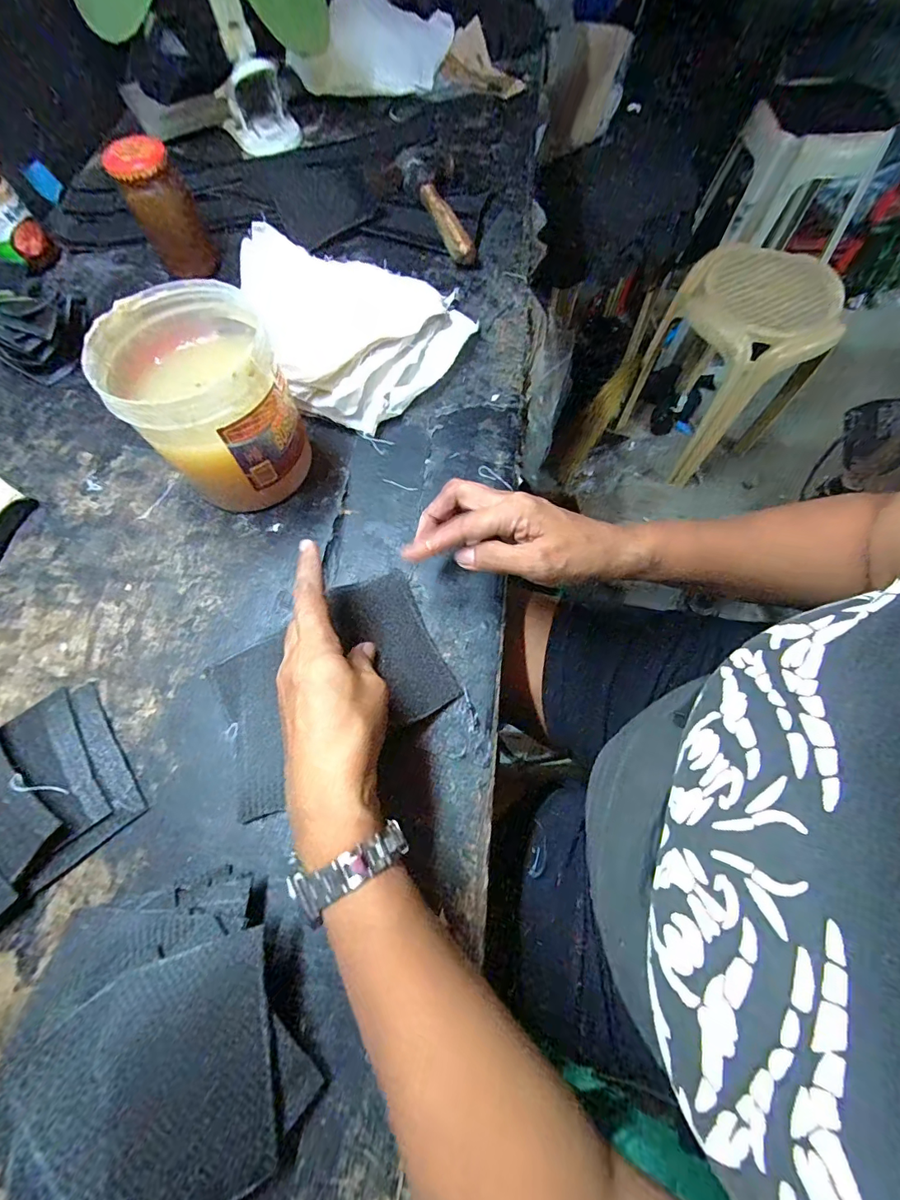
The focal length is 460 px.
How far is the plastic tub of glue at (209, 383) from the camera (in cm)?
36.9
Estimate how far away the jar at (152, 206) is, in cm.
48.1
